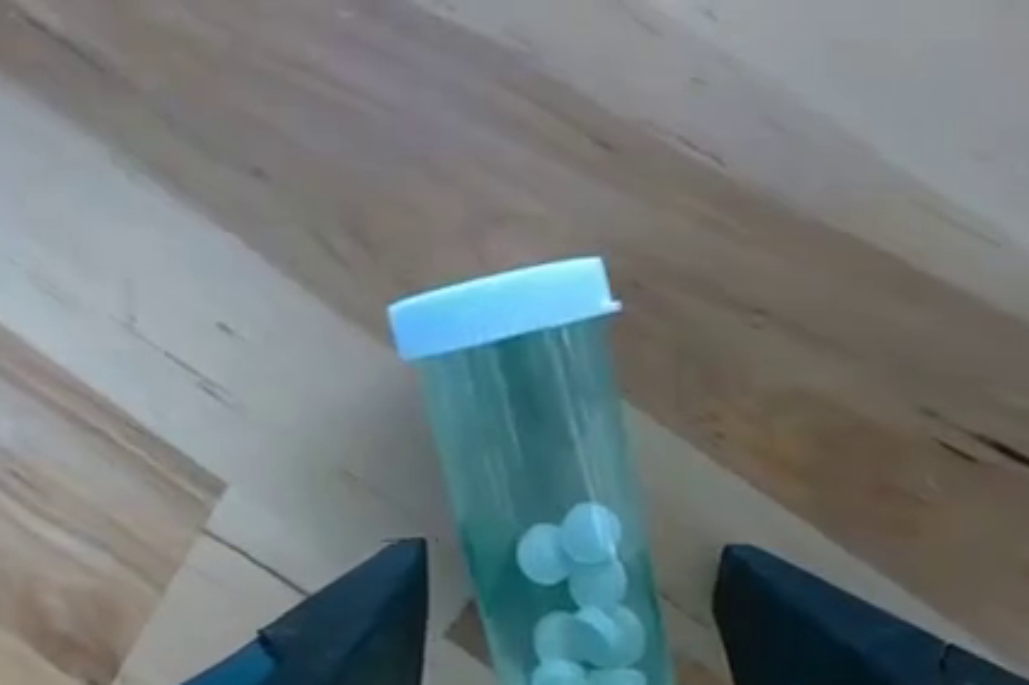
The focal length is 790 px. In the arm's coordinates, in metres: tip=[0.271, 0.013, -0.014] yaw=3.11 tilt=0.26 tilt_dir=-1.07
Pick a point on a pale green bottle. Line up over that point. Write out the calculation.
Pale green bottle: at (550, 570)
Where the gripper would land: (591, 578)
Error right in the picture ≈ -0.005 m
Error up in the picture ≈ 0.006 m
Picture right, in the arm's axes = (cos(yaw), sin(yaw)) = (cos(3.11), sin(3.11)) = (-1.000, 0.032)
Picture up, in the arm's axes = (-sin(yaw), cos(yaw)) = (-0.032, -1.000)
Move = error right · picture right + error up · picture up = -0.005 · (-1.000, 0.032) + 0.006 · (-0.032, -1.000) = (0.005, -0.006) m
Target = tip + move = (0.271, 0.013) + (0.005, -0.006) = (0.276, 0.007) m
Distance to move = √(0.005² + (-0.006)²) = 0.008 m
Lined up before the move (within 0.02 m)? 0.008 < 0.02, so yes
